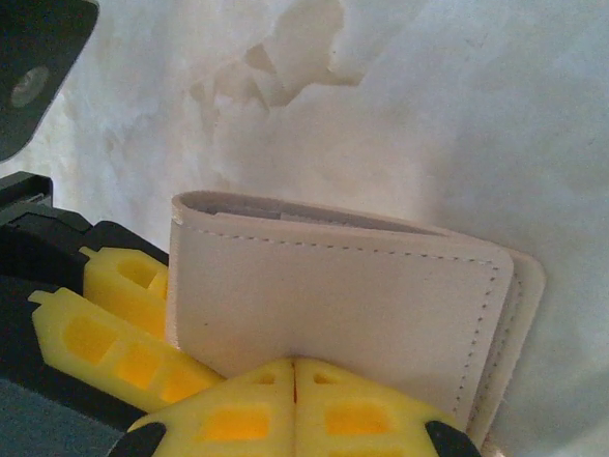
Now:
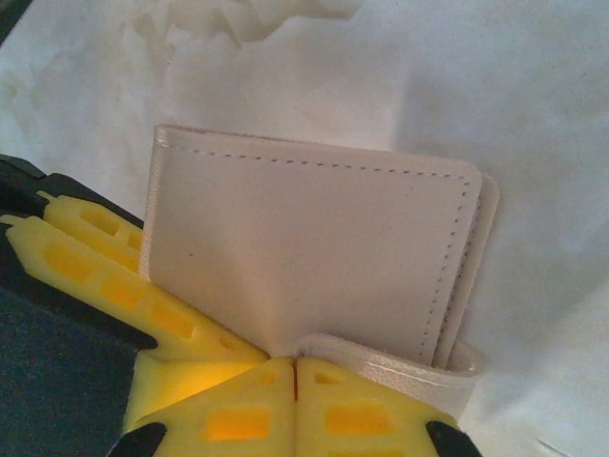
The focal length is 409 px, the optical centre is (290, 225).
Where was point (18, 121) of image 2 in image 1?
[114, 170]
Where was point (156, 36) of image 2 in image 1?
[206, 101]
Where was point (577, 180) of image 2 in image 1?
[591, 259]
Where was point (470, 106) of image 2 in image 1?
[472, 172]
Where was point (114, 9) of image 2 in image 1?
[177, 79]
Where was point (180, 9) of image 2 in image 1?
[223, 78]
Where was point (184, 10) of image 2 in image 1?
[226, 79]
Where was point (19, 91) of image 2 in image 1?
[115, 145]
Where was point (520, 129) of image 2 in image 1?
[524, 199]
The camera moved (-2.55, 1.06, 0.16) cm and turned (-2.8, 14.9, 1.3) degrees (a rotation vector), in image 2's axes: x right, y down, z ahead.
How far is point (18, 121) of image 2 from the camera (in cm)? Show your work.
Match in image 1: (114, 170)
Lens distortion: small
Without the rotation = (114, 170) rotated by (2.8, -14.9, -1.3) degrees = (-36, 144)
Parallax in x = -36 - 18 = -54 px
Pixels from centre = -36 - 290 = -326 px
Depth = (focal length * move right - pixels from centre * move ahead) / parallax = (409 * (-2.55) - (-326) * 0.16) / (-54) = (-1042.95 - (-52.16)) / (-54) = -990.79 / (-54) = 18.3 cm
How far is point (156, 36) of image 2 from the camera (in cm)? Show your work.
Match in image 1: (206, 101)
Lens distortion: small
Without the rotation = (206, 101) rotated by (2.8, -14.9, -1.3) degrees = (80, 69)
Parallax in x = 80 - 156 = -76 px
Pixels from centre = 80 - 290 = -210 px
Depth = (focal length * move right - pixels from centre * move ahead) / parallax = (409 * (-2.55) - (-210) * 0.16) / (-76) = (-1042.95 - (-33.6)) / (-76) = -1009.35 / (-76) = 13.3 cm
